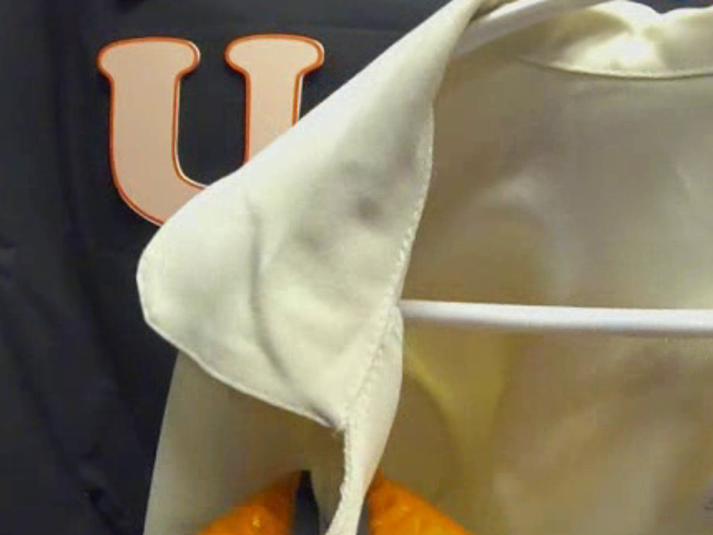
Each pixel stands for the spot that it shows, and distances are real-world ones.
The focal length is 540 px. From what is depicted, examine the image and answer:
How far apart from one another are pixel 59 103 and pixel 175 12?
254 mm

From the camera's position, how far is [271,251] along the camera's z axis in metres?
0.128

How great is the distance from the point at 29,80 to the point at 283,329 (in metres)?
0.821

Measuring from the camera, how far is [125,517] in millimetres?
930

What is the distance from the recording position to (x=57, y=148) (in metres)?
0.729

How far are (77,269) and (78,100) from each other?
1.032ft

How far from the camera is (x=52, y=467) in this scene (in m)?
0.811

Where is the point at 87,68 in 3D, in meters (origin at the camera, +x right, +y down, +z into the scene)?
(-0.402, -0.333, 0.670)

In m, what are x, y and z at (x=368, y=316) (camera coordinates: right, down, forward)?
(0.003, 0.013, 0.127)

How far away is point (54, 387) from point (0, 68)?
2.064 ft

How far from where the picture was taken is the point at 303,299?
0.412 feet

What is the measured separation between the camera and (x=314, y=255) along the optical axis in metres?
0.129

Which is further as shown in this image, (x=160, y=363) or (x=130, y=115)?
(x=160, y=363)

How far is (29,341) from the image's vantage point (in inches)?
30.58

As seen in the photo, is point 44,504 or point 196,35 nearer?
point 196,35

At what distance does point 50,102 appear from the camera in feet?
2.304

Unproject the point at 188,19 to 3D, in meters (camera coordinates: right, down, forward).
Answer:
(-0.231, -0.389, 0.635)

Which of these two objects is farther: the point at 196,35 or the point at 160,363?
the point at 160,363

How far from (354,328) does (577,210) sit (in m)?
0.100

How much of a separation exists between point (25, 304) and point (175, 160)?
39.6 centimetres

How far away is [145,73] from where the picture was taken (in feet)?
2.166
